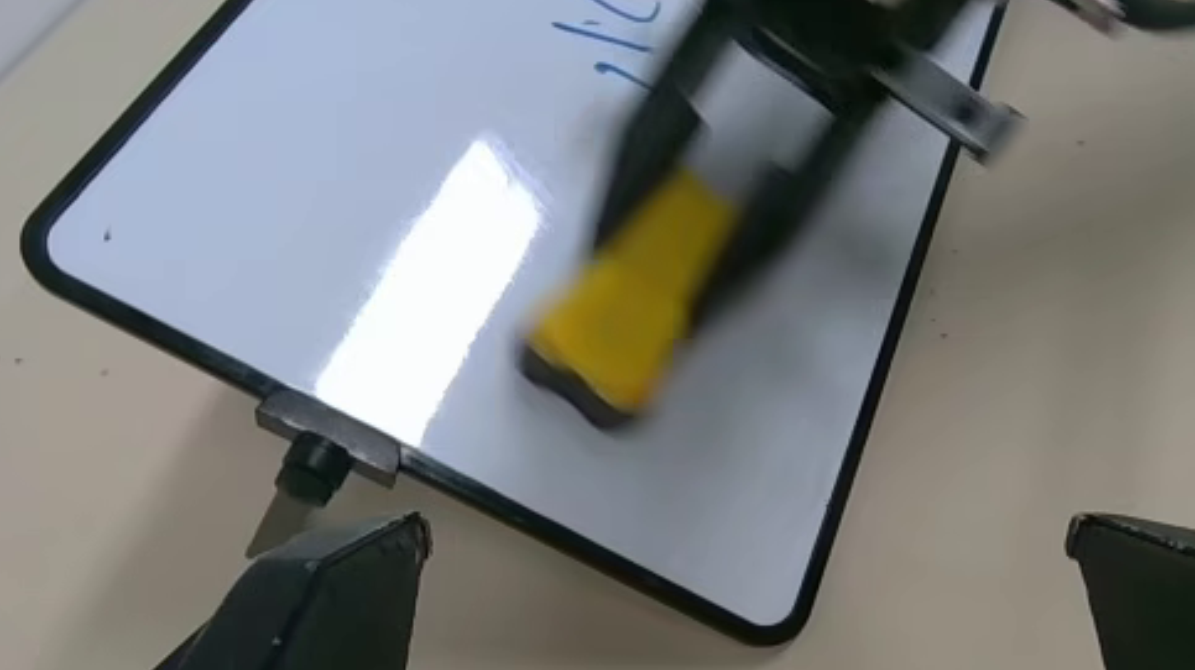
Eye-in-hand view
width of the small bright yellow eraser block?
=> 0.024 metres.
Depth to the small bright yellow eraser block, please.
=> 0.198 metres.
